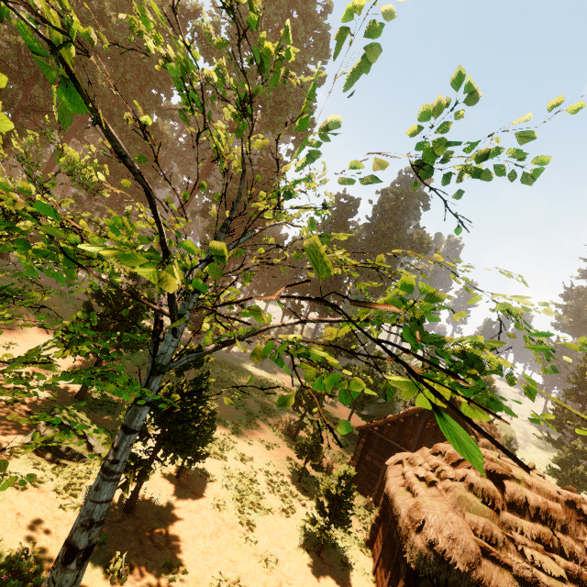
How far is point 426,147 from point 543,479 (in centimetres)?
1315

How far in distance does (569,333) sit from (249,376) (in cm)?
9768

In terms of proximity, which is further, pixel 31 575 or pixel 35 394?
pixel 31 575

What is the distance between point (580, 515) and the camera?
9.19m

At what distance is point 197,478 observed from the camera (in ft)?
44.8

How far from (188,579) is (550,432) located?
339 ft

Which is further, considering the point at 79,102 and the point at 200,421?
the point at 200,421

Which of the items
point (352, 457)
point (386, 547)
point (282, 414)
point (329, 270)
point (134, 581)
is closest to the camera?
point (329, 270)

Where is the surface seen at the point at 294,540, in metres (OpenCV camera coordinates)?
(0.06, 10.30, 12.23)

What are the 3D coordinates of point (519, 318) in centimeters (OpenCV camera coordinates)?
(397, 44, 515)

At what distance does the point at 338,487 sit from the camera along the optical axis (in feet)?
38.9

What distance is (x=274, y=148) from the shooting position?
43.3m

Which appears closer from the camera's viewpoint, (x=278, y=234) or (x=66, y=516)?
(x=66, y=516)

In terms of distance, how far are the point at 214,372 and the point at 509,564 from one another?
27.4 m

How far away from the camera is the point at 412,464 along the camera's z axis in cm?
1300

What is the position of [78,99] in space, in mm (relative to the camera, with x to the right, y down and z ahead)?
(-2312, -2085, 3154)

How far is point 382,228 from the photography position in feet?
186

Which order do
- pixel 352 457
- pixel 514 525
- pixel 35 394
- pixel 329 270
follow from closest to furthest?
pixel 329 270 < pixel 35 394 < pixel 514 525 < pixel 352 457

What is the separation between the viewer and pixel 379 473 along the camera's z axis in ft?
59.5

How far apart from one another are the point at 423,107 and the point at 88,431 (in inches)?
616

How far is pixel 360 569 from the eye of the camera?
1220 centimetres

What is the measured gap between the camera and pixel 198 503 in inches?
478

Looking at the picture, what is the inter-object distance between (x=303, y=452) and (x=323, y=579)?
6446 mm
